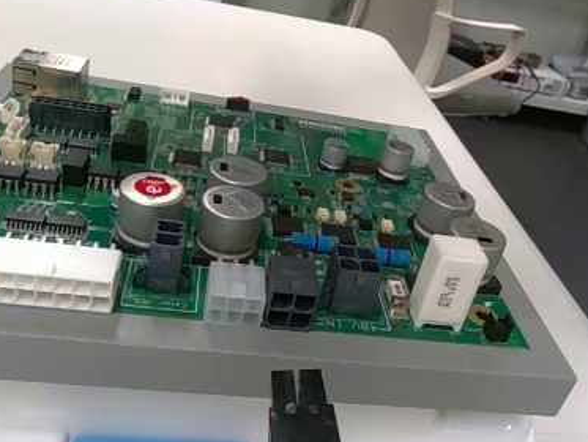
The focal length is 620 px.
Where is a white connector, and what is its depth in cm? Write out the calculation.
Location: (3, 270)
Edges: (43, 307), (49, 242)
Size in the image = √((49 − 43)² + (307 − 242)²) = 65 px
Actual size ≈ 1.6 cm
Distance = focal length × actual size ÷ size in the image = 620 × 1.6 ÷ 65 = 15.3 cm
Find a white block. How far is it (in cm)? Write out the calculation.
Location: (448, 280)
Edges: (434, 324), (463, 239)
Size in the image = √((463 − 434)² + (324 − 239)²) = 90 px
Actual size ≈ 2.5 cm
Distance = focal length × actual size ÷ size in the image = 620 × 2.5 ÷ 90 = 17.2 cm
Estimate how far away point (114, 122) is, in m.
0.241
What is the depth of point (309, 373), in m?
0.127
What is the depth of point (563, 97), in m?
3.585
